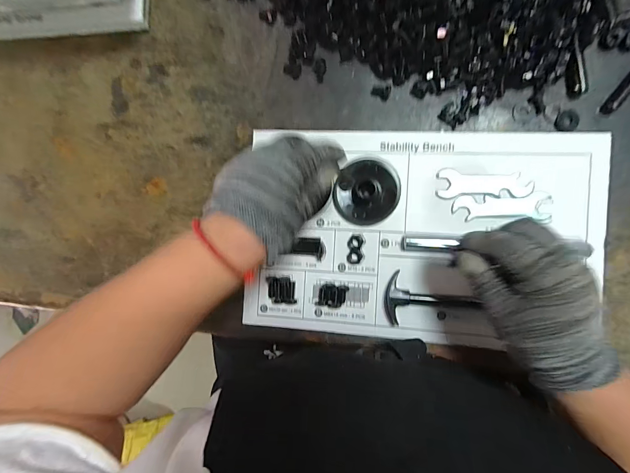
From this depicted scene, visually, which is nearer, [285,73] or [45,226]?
[285,73]

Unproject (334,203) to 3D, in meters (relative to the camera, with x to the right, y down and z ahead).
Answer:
(0.022, -0.037, 0.367)

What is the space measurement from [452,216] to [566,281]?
144 mm

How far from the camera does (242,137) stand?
0.393 metres

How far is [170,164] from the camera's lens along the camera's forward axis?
0.407 meters

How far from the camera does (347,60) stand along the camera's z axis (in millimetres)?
366

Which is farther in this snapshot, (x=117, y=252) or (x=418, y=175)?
(x=117, y=252)

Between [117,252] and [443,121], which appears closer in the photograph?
[443,121]

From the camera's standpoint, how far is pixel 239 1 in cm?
38.8

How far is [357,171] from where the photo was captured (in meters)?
0.360

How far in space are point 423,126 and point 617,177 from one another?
194 millimetres

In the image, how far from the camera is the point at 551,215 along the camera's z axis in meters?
0.335

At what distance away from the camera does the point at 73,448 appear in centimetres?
20.9

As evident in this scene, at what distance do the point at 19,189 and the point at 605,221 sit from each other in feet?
2.290

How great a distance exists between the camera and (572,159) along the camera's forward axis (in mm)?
331

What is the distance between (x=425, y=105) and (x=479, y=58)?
64 mm

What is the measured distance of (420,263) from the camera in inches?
13.78

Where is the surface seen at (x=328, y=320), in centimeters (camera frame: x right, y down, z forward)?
(1.5, 9.5, 37.0)

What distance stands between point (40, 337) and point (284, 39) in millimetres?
376

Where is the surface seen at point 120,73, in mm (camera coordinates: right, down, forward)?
(-247, -207, 414)

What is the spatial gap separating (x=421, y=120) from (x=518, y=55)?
0.346ft
